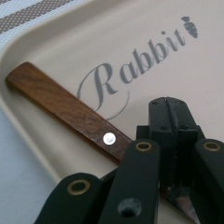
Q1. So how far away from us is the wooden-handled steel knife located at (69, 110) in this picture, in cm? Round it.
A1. About 11cm

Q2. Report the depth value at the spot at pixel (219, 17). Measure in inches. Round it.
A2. About 6in

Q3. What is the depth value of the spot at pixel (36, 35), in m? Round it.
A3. About 0.13m

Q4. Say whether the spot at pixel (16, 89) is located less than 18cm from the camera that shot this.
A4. Yep

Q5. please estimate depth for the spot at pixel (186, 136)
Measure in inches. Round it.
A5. About 3in

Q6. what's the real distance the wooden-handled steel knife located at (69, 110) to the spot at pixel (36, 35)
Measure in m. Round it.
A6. About 0.05m

